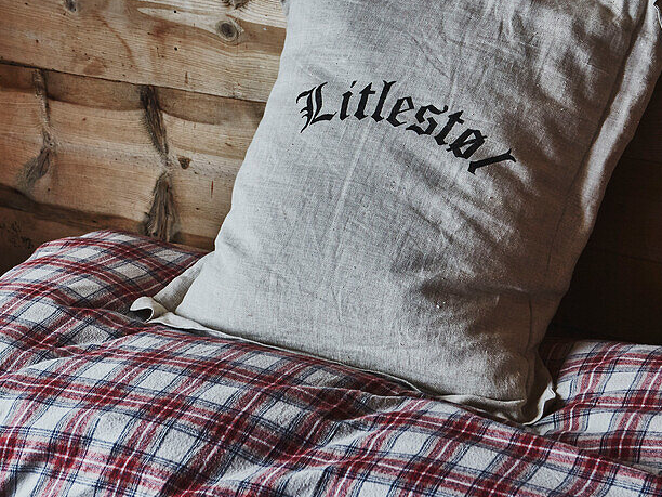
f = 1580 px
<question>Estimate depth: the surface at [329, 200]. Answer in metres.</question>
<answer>~1.94 m</answer>
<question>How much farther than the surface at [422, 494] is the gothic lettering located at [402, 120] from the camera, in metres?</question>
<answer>~0.29 m</answer>
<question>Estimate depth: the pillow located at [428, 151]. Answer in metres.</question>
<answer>~1.93 m</answer>
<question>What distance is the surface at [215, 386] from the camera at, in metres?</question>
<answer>~1.78 m</answer>
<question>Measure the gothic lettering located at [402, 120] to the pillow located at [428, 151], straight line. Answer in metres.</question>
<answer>~0.05 m</answer>
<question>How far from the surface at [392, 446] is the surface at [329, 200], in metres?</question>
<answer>~0.36 m</answer>
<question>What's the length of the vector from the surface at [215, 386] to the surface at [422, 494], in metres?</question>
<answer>~0.28 m</answer>
